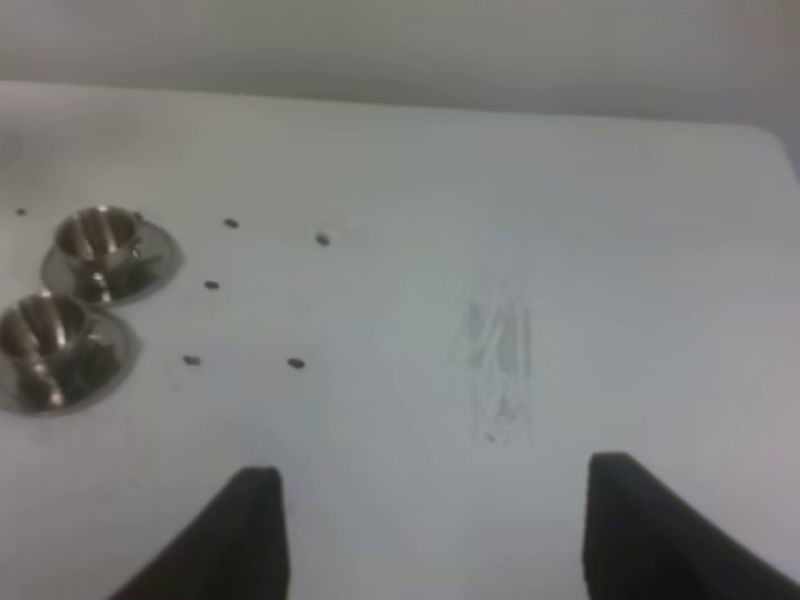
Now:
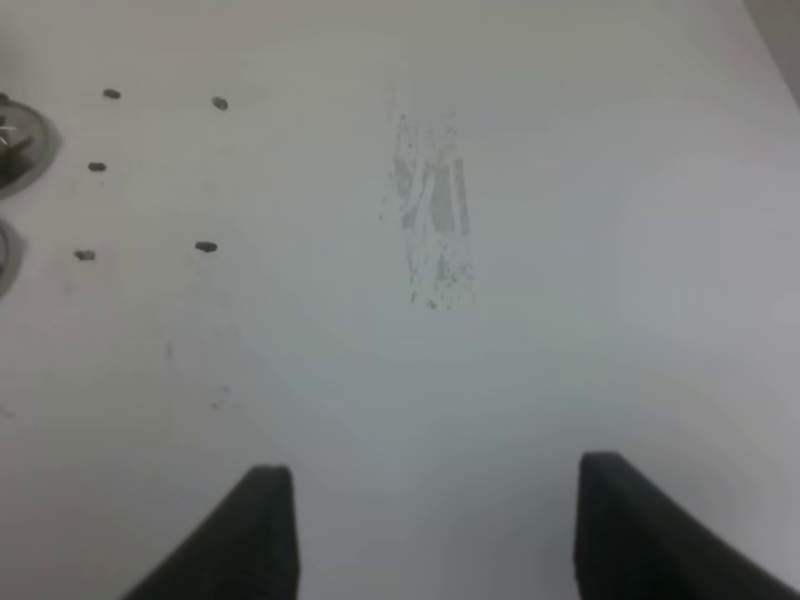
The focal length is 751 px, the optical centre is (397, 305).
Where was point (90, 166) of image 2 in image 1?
[206, 284]
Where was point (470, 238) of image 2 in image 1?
[531, 381]
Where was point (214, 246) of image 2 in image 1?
[302, 364]
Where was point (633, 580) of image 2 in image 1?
on the gripper
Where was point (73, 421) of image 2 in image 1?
[162, 507]
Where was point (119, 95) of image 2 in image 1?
[237, 225]
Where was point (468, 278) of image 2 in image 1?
[526, 418]
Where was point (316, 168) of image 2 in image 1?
[399, 303]
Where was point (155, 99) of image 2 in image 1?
[267, 231]
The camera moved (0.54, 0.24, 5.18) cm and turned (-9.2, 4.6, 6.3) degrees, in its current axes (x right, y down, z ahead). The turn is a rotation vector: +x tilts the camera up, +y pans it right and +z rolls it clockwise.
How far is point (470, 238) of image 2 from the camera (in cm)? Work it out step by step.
Match in image 1: (531, 381)
Lens distortion: small
With the camera's turn undone = (531, 381) rotated by (9.2, -4.6, -6.3) degrees = (470, 248)
Parallax in y = 248 − 238 = 10 px
Pixels from centre = 248 − 305 = -57 px
Depth = (focal length × move down − pixels from centre × move ahead) / parallax = (751 × 0.24 − (-57) × 5.18) / 10 = (180.24 − (-295.26)) / 10 = 475.5 / 10 = 47.5 cm
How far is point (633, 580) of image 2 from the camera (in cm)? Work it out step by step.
Match in image 1: it moves with the camera, so can't triangulate
Estimated depth ≈ 9.3 cm
